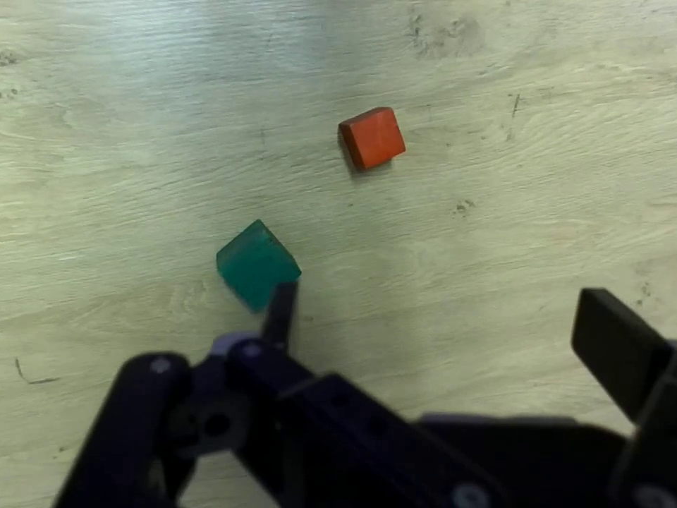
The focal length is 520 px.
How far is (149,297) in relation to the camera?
446 millimetres

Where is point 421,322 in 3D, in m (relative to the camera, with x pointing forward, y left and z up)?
(0.516, -0.082, -0.068)

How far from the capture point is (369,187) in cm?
46.9

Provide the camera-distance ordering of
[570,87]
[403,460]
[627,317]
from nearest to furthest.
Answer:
1. [403,460]
2. [627,317]
3. [570,87]

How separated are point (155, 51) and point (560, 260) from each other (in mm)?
425

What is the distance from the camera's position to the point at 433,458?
0.249ft

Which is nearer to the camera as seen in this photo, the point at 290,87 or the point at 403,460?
the point at 403,460

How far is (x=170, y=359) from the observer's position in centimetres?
11.1

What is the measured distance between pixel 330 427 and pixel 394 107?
16.01 inches

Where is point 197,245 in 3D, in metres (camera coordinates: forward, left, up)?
(0.446, 0.123, 0.007)

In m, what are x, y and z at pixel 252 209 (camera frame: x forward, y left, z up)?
(0.450, 0.075, 0.038)

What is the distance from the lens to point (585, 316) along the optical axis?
156mm

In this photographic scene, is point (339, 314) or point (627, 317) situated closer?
point (627, 317)

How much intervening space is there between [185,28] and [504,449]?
1.329 feet

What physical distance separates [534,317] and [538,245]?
7.8 centimetres

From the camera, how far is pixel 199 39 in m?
0.41

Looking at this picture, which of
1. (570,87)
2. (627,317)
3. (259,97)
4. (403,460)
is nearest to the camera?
(403,460)

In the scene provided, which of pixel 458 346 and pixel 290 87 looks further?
pixel 458 346

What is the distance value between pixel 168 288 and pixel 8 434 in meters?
0.18

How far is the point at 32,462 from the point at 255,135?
347mm

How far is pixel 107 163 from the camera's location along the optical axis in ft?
1.35

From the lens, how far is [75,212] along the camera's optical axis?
416 millimetres

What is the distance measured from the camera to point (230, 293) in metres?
0.46
